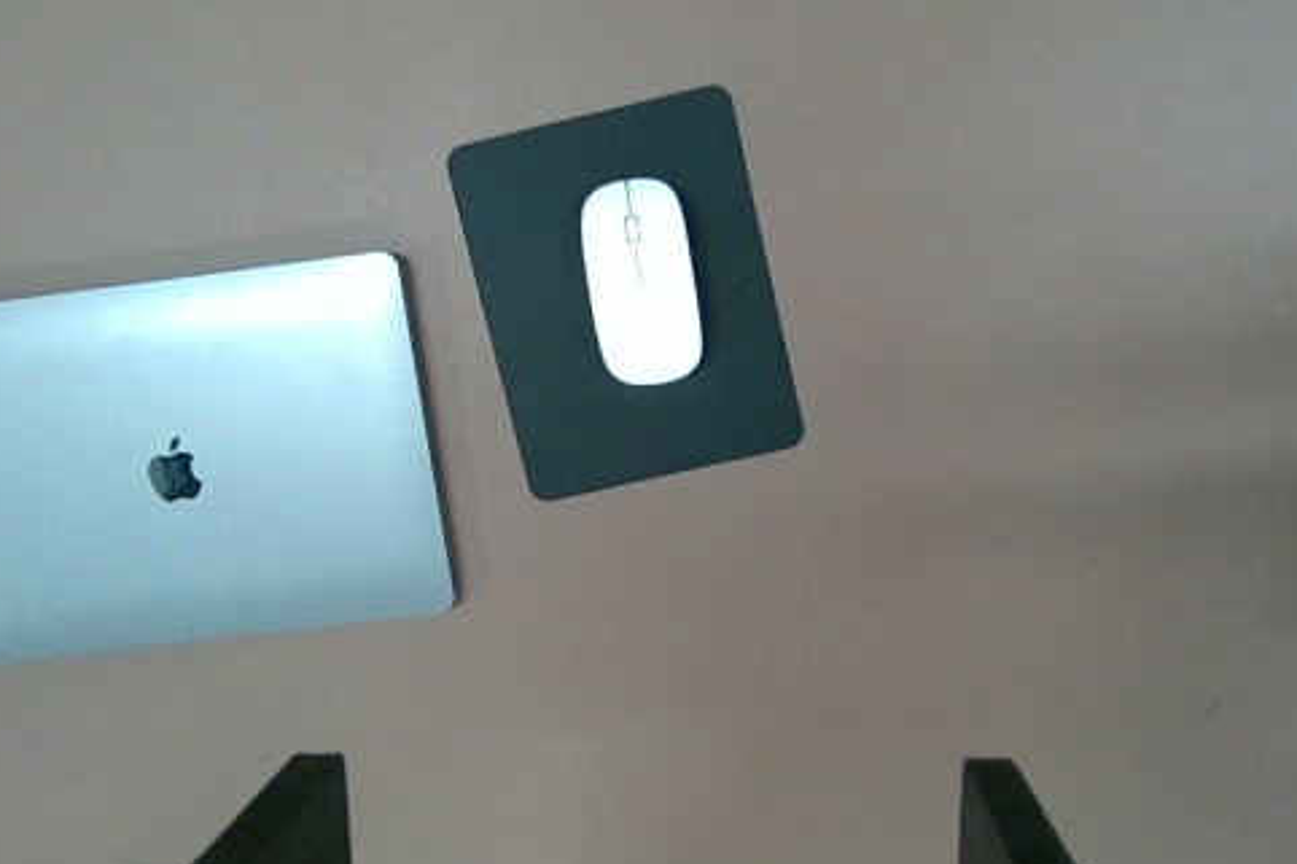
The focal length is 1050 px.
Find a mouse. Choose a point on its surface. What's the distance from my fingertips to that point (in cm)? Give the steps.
Where the fingertips would meet: at (653, 812), depth ≈ 16.4 cm
Mouse: at (636, 243), depth ≈ 56.9 cm
Ahead = object depth − fingertip depth = 56.9 − 16.4 = 40.5 cm
Right of the fingertips ≈ -3.5 cm
Down from the fingertips ≈ -15.7 cm
Total distance = √(ahead² + right² + down²) = √(40.5² + (-3.5)² + (-15.7)²) = 43.6 cm
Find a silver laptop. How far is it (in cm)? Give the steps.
Position in the image: (162, 461)
Edge pixels: (145, 282), (191, 637)
Size in the image = √((191 − 145)² + (637 − 282)²) = 358 px
Physical size ≈ 21.0 cm
Distance from the camera = focal length × physical size / size in the image = 1050 × 21.0 / 358 = 61.6 cm
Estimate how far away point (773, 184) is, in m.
0.585
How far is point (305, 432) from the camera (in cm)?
59.9
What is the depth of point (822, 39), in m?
0.574
